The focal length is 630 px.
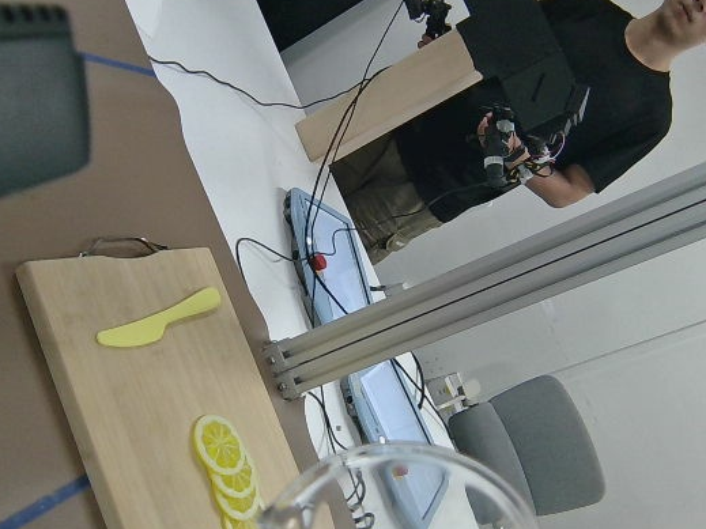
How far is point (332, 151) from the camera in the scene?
4.496 feet

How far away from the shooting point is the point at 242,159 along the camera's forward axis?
1.108 meters

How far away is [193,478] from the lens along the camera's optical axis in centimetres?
53.6

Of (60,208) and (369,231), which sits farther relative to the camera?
(369,231)

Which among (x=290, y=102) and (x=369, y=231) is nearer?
(x=290, y=102)

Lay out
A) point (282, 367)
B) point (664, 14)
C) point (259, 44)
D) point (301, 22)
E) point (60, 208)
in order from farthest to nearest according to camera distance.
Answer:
point (301, 22), point (664, 14), point (259, 44), point (282, 367), point (60, 208)

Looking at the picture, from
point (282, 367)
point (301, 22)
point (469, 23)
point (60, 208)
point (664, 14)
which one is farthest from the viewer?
point (301, 22)

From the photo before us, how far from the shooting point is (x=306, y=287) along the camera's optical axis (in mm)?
1070

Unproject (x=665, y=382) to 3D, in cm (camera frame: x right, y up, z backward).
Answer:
(116.5, -44.1, -237.2)

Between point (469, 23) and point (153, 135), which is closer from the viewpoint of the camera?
point (153, 135)

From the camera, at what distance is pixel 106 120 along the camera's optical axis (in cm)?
65.6

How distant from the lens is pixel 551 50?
1.164m

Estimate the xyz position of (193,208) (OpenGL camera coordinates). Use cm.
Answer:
(-18.6, 6.5, -72.9)

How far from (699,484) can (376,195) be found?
1730 mm

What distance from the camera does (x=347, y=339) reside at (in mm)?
682

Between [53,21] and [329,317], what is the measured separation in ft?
3.238

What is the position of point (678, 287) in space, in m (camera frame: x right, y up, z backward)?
(1.182, -0.084, -2.314)

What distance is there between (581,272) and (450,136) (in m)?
1.054

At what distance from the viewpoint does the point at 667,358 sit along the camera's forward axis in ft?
7.742

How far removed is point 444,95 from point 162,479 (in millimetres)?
1006

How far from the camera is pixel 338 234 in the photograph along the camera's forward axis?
125.8 centimetres

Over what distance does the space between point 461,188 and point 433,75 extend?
0.437 meters

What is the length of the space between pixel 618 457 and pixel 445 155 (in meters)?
1.566
